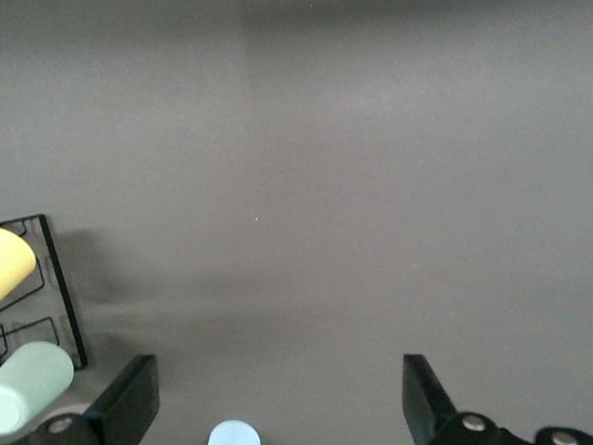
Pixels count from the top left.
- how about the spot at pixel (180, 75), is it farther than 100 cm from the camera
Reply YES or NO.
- NO
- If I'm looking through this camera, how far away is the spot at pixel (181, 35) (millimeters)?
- 515 mm
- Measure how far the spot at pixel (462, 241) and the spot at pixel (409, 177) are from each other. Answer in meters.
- 0.111 m
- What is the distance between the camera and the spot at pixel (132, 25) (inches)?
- 20.3 in
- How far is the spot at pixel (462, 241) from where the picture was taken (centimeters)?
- 54.5 cm
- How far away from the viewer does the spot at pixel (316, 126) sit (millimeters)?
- 527 mm
